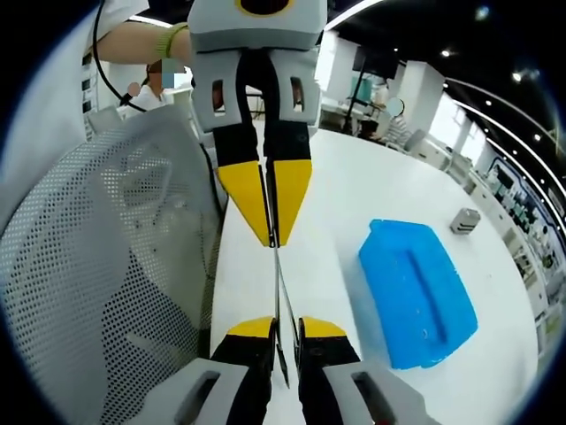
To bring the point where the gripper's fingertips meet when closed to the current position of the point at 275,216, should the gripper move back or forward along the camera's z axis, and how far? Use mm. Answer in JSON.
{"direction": "back", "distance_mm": 31}

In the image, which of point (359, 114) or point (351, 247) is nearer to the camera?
point (351, 247)

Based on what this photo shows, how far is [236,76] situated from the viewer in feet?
0.252

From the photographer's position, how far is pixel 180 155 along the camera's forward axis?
179mm

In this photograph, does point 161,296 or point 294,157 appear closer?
point 294,157

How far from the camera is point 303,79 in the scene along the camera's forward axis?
0.083m

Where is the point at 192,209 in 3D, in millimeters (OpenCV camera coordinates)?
(-104, -21, 191)

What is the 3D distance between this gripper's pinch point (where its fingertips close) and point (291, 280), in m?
0.060

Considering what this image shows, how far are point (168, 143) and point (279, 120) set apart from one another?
0.489 ft

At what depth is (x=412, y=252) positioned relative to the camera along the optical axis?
23.0cm

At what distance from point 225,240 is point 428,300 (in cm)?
27.1

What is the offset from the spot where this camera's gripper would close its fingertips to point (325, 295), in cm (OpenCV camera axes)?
(3.7, 0.7, 5.2)

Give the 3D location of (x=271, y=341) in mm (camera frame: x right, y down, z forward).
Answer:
(-6, 50, 72)

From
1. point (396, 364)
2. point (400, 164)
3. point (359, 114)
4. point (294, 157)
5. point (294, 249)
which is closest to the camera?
point (294, 157)

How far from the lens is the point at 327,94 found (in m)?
3.338

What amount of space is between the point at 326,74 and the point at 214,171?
4378 mm

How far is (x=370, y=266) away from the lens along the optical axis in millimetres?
194

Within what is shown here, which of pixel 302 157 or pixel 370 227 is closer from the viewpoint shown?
pixel 302 157

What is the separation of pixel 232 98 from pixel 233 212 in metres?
0.173

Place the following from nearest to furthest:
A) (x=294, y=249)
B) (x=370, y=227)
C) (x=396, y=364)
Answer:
(x=396, y=364), (x=370, y=227), (x=294, y=249)

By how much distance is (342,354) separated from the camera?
6.0cm

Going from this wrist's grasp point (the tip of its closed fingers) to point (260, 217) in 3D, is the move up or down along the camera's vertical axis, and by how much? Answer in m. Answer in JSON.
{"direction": "up", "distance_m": 0.067}

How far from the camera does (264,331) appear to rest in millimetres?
80

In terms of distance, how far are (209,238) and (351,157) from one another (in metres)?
0.438

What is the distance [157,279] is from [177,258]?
0.032m

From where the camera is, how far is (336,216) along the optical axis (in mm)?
271

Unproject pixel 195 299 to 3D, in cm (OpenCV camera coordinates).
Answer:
(-8.9, 7.1, 16.1)
